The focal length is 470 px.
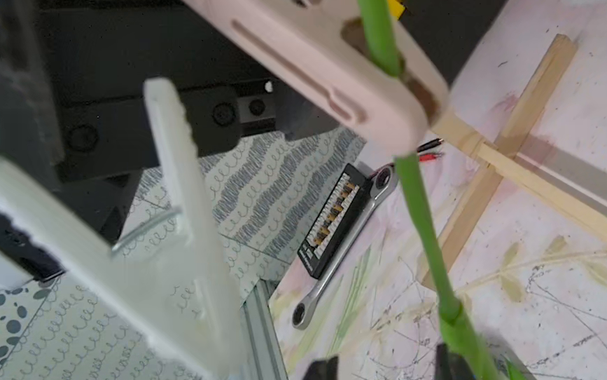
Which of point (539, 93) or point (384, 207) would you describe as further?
point (384, 207)

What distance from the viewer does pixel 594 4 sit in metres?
0.42

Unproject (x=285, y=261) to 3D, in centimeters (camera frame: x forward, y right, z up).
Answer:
(81.2, -2.3, -10.2)

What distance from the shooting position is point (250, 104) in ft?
0.54

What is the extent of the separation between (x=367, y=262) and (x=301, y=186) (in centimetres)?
21.4

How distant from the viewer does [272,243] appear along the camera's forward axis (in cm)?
79.3

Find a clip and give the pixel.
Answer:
[295,30]

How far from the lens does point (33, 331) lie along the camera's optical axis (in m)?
0.75

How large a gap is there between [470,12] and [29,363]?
74.7cm

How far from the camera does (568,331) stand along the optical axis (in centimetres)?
34.6

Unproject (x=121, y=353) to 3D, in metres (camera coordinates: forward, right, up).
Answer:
(0.800, -0.262, -0.218)

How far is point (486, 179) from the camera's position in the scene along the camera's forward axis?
448mm

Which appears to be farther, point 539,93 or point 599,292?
point 539,93

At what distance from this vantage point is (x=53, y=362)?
0.78m

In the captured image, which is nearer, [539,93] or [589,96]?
[589,96]

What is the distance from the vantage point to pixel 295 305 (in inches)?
27.03

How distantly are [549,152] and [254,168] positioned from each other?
1.435 feet

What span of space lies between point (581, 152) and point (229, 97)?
1.156 ft
